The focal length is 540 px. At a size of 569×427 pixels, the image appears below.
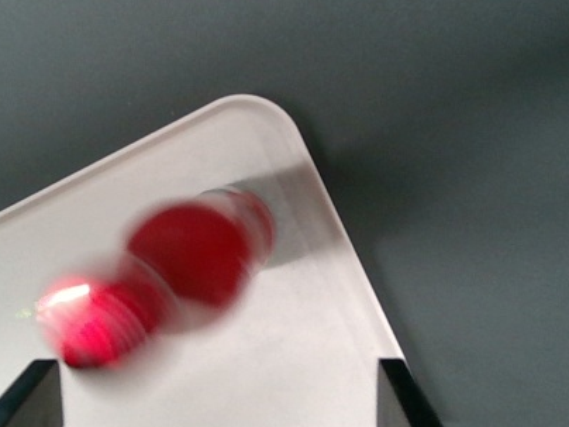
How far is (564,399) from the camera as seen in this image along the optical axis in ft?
1.023

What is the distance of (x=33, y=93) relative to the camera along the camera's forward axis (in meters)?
0.314

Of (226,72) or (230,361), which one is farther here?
(230,361)

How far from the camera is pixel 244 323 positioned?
0.320m

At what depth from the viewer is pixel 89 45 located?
1.008ft

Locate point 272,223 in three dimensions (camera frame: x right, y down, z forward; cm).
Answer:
(-0.7, 0.5, 31.0)

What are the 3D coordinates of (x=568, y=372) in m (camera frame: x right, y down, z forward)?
(0.154, 0.086, 0.310)

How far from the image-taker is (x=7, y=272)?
330mm

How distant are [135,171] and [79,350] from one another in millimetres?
186

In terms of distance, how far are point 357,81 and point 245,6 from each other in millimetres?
75

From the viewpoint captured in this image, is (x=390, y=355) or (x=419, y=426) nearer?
(x=419, y=426)

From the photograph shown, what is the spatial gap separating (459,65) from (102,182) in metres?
0.213

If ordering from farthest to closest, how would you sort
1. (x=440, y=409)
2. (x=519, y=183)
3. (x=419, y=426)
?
1. (x=440, y=409)
2. (x=519, y=183)
3. (x=419, y=426)

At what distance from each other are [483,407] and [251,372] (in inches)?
5.19

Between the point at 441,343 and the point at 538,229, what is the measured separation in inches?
3.21

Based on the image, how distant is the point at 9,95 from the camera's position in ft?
1.035

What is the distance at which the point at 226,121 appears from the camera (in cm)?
30.6

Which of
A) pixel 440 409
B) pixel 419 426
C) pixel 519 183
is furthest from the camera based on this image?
pixel 440 409

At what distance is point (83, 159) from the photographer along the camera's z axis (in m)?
0.317

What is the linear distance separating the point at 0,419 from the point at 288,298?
21.6cm

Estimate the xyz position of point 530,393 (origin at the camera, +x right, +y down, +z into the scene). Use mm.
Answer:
(135, 99, 313)

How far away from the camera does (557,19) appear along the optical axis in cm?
28.5
